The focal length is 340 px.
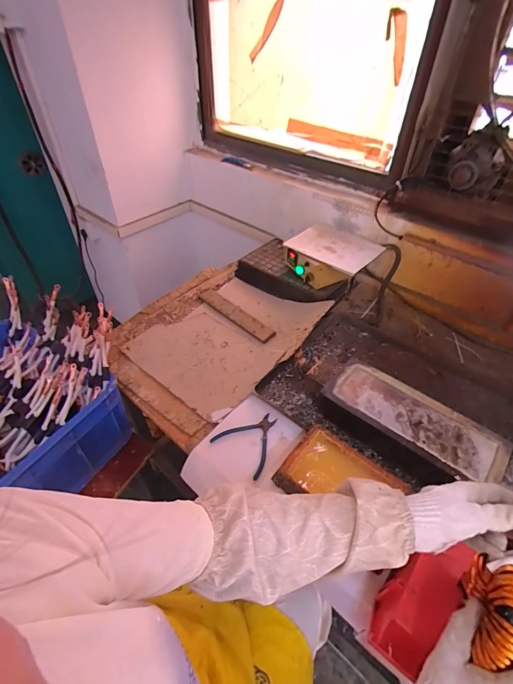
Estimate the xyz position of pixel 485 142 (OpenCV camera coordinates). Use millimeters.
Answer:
(588, -512, 870)

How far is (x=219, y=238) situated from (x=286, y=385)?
957 millimetres

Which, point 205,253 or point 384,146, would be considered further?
point 205,253

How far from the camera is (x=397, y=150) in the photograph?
984 mm

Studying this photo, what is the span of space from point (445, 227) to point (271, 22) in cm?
83.7

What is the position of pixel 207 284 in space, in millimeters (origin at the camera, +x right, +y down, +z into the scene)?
(-168, -197, 1165)

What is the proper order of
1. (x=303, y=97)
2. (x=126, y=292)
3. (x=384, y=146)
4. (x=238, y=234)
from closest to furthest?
(x=384, y=146), (x=303, y=97), (x=238, y=234), (x=126, y=292)

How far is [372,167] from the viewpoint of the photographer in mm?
1067

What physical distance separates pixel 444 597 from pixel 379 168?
1.080 m

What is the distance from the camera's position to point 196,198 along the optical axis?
5.168ft

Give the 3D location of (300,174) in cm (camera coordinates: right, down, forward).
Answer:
(16.1, -61.1, 123.5)

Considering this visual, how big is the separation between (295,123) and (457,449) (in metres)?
1.153

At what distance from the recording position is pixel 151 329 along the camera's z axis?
1.004 meters

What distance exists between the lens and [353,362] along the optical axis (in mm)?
776

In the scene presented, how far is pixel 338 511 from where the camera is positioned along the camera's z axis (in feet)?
1.248

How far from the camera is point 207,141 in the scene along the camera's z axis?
1.439m

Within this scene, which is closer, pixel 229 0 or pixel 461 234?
pixel 461 234

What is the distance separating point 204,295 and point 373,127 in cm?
75.0

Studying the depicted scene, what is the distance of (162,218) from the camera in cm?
149.1

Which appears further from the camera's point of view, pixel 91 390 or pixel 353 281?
pixel 353 281

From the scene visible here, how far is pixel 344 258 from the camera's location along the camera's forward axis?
97.2 centimetres

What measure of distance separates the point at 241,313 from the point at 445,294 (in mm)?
623

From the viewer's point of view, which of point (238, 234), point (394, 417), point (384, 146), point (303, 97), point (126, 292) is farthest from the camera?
point (126, 292)
